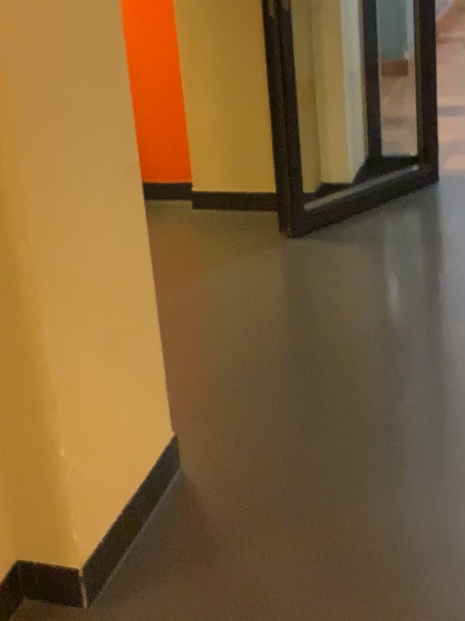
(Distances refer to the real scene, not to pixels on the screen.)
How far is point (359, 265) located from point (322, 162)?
2.55ft

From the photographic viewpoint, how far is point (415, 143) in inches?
175

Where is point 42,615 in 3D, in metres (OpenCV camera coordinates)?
(-0.40, 0.63, 2.13)

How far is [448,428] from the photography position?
2.66 metres

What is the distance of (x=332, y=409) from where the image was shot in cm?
279

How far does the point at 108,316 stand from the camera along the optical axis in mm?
2196

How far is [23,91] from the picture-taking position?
5.88 ft

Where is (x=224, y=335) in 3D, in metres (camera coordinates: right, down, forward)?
(-0.03, 0.08, 3.27)

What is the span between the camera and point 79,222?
2.05 meters

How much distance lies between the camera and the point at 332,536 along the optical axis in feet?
7.55

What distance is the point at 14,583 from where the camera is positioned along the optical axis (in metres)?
2.17

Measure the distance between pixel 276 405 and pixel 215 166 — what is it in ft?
5.89

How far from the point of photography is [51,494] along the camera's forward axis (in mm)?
2083

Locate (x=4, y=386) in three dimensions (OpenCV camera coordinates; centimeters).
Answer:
(-45, 15, 197)
